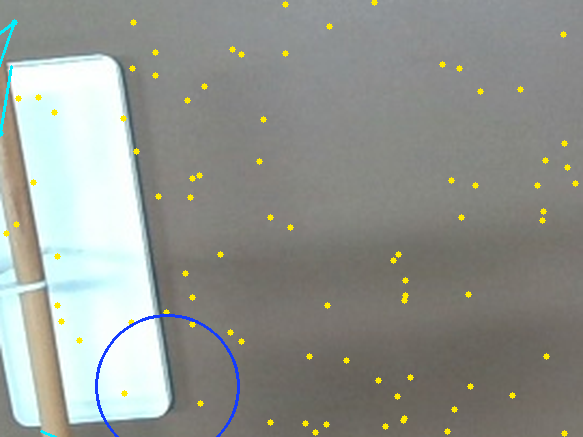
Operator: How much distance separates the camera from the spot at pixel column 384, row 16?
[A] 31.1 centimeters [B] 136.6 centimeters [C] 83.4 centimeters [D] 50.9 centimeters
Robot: [D]
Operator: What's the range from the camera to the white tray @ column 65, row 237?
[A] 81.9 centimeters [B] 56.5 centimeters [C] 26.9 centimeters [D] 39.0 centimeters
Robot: [B]
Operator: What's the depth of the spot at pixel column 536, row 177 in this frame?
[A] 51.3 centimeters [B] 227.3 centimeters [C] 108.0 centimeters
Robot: [A]
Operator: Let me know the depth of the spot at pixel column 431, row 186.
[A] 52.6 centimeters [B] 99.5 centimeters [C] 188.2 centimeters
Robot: [A]
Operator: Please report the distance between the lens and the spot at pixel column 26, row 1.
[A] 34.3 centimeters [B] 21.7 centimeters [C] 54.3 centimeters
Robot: [C]
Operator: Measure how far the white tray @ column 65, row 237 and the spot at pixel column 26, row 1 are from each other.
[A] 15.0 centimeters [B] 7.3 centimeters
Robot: [A]
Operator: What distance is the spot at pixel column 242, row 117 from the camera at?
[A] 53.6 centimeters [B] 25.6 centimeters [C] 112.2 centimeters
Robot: [A]
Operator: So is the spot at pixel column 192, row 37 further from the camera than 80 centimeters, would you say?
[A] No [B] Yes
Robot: [A]
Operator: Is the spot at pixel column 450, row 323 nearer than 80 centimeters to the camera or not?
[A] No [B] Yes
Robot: [B]
